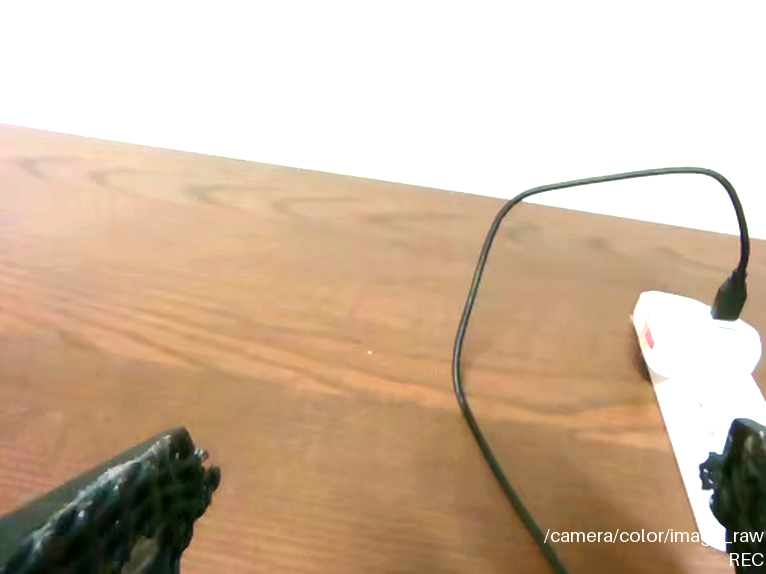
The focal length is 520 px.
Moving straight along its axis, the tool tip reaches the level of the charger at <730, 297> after 23.8 cm.
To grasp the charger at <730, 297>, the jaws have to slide right.
